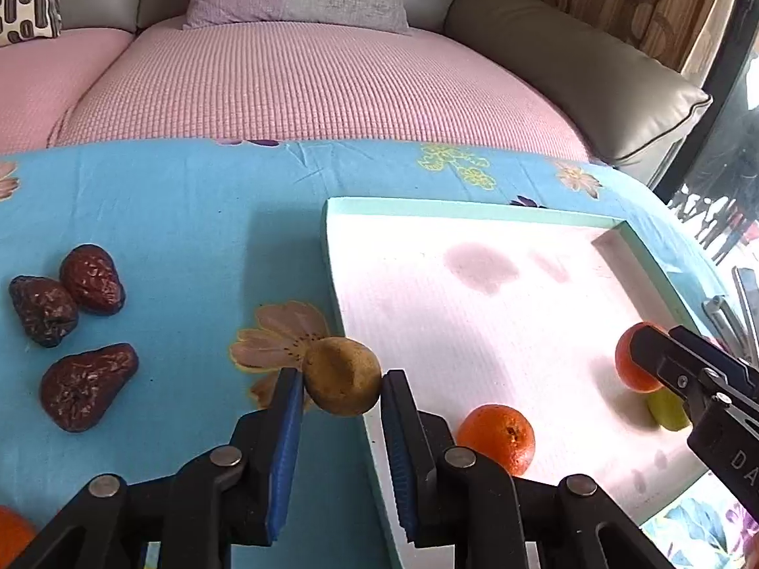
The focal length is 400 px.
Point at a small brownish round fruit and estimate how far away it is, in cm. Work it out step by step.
Location: (343, 372)
Edges: (341, 337), (341, 415)
Size in pixels = 415 - 337 = 78 px
Real size ≈ 2.4 cm
Depth = focal length × real size / size in pixels = 400 × 2.4 / 78 = 12.3 cm
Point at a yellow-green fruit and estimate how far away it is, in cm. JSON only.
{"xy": [665, 405], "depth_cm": 18.3}
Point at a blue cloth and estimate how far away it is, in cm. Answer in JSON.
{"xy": [211, 233], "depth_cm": 25.2}
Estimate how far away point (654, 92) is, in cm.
45.8
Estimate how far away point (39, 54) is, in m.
0.45
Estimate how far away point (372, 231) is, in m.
0.27
